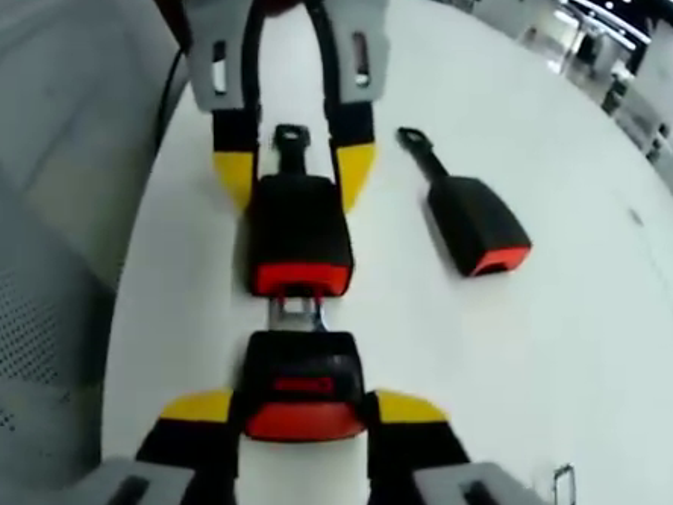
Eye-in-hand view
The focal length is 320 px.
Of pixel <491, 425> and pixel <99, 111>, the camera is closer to pixel <491, 425>.
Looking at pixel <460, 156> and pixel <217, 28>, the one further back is pixel <460, 156>.
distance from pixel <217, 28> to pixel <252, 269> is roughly 11.6 cm
